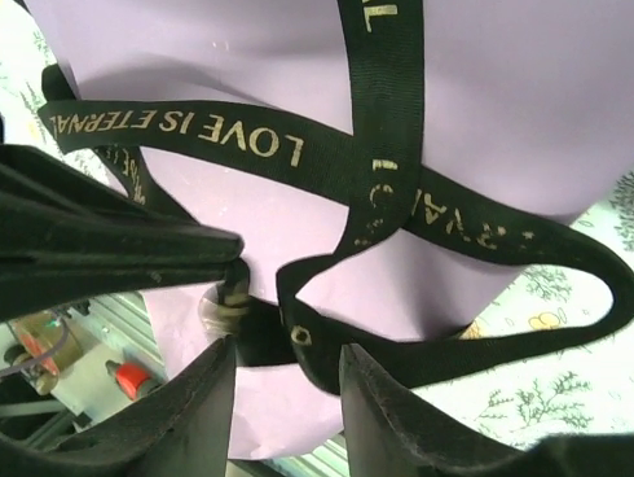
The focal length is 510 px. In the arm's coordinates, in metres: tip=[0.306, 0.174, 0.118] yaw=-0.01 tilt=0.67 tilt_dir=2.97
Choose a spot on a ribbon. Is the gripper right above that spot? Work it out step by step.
Ribbon: at (393, 171)
Going straight down, the gripper lands at: (402, 236)
Error right in the image ≈ -0.006 m
Error up in the image ≈ 0.026 m
Image right, in the arm's axes = (cos(yaw), sin(yaw)) = (cos(-0.01), sin(-0.01)) = (1.000, -0.010)
Image up, in the arm's axes = (-sin(yaw), cos(yaw)) = (0.010, 1.000)
Move = error right · image right + error up · image up = -0.006 · (1.000, -0.010) + 0.026 · (0.010, 1.000) = (-0.006, 0.026) m
Goal = tip + move = (0.306, 0.174) + (-0.006, 0.026) = (0.300, 0.200) m
Distance to move = √((-0.006)² + 0.026²) = 0.027 m
Lined up (within 0.02 m)? 0.027 ≥ 0.02, so no
